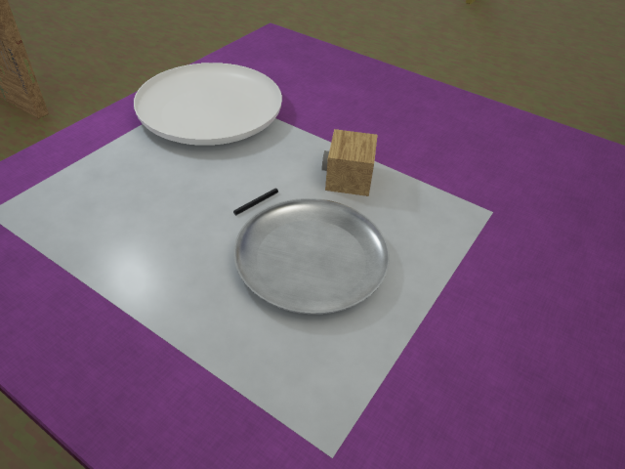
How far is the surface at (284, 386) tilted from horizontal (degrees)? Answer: 0
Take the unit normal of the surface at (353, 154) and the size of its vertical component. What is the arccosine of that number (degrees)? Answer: 0
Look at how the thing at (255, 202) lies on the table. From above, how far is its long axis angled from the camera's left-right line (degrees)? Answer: 43
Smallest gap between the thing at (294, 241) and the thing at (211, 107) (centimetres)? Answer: 15.6
